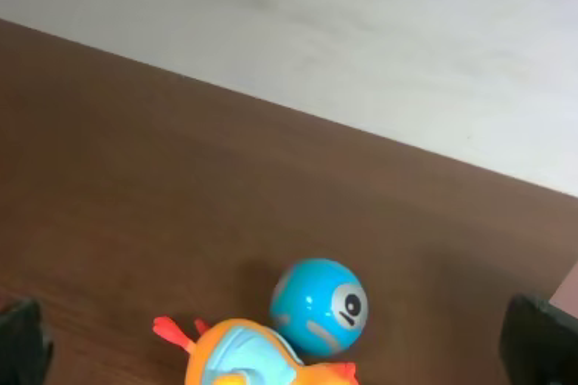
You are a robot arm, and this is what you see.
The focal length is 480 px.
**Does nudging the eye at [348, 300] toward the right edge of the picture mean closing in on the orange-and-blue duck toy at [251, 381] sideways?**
No

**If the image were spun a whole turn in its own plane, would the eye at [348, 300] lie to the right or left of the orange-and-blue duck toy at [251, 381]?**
Right

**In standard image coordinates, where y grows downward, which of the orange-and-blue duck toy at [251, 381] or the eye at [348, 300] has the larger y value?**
The orange-and-blue duck toy

